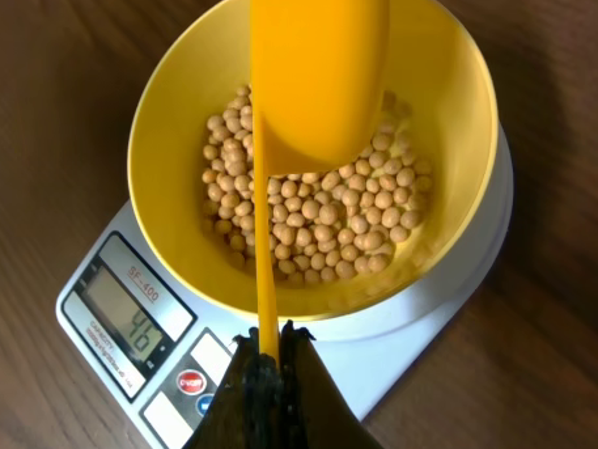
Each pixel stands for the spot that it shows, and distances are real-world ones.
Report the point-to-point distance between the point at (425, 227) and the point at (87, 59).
About 249 millimetres
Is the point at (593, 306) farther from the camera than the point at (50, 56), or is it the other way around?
The point at (50, 56)
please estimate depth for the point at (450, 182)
About 146 millimetres
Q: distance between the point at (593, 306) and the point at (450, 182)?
About 89 millimetres
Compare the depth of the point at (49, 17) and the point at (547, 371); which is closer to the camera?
The point at (547, 371)
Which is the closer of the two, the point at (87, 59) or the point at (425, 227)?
The point at (425, 227)
